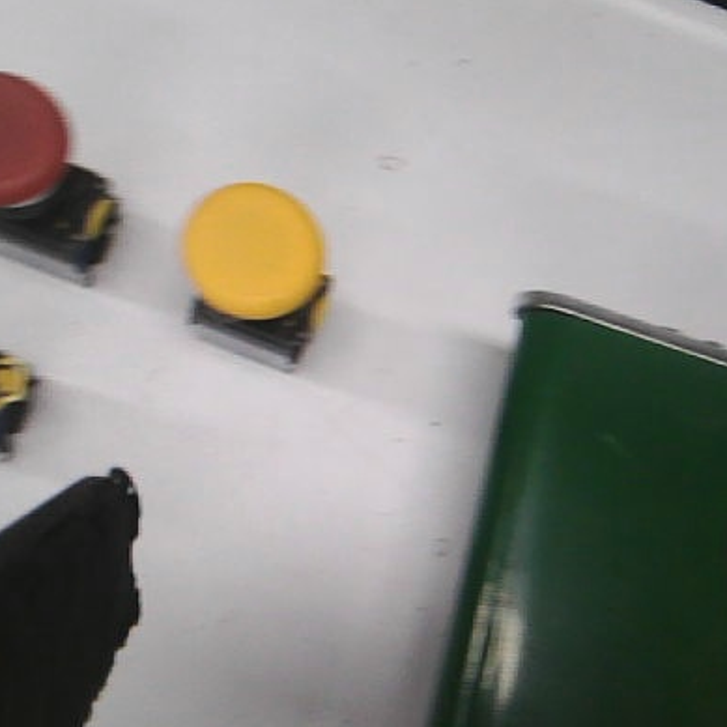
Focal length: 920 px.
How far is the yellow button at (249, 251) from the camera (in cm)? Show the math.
Physical size ≈ 3.7 cm
Edge pixels: (184, 251), (324, 251)
Apparent size = 324 − 184 = 140 px
Distance = focal length × physical size ÷ apparent size = 920 × 3.7 ÷ 140 = 24.3 cm
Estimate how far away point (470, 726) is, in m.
0.230
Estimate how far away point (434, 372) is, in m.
0.322
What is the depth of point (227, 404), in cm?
30.7
